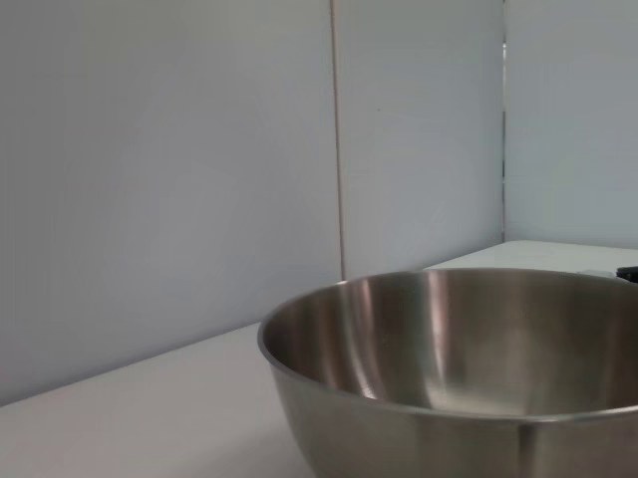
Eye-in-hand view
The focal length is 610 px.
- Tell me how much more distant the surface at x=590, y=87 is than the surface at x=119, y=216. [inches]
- 14 inches.
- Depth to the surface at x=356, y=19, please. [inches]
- 27 inches.
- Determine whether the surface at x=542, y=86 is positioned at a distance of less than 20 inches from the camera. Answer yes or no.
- No.
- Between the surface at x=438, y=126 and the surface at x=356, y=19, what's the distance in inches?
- 8 inches.
